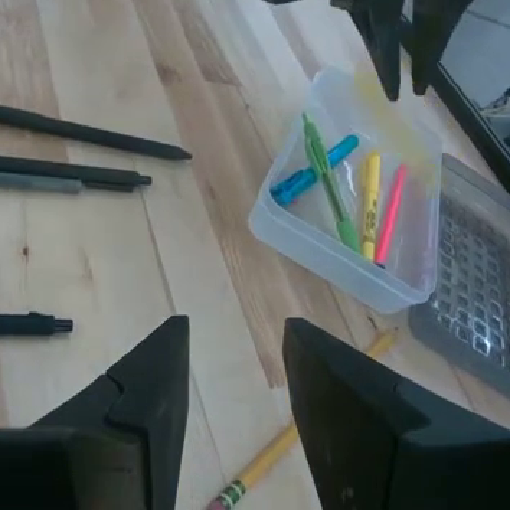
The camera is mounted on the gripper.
In a pixel editor, which arrow, left or right, would you hold to drag a marker placed on the pink marker located at [402, 169] over to the blue pen located at [294, 186]?

Left.

Scanning upward from the bottom edge of the image, which of the yellow pencil located at [274, 451] or the yellow highlighter located at [373, 164] do you hit last?

The yellow highlighter.

To slide the yellow pencil located at [274, 451] away from the pink marker located at [402, 169], which way do I push it, left or right, from the camera's view?

Left.

From the camera's view, can you rule out the yellow highlighter located at [373, 164] being to the left of the blue pen located at [294, 186]?

Yes.

If the yellow highlighter located at [373, 164] is towed to the left on screen, is it being pulled toward the yellow pencil located at [274, 451]?

Yes.

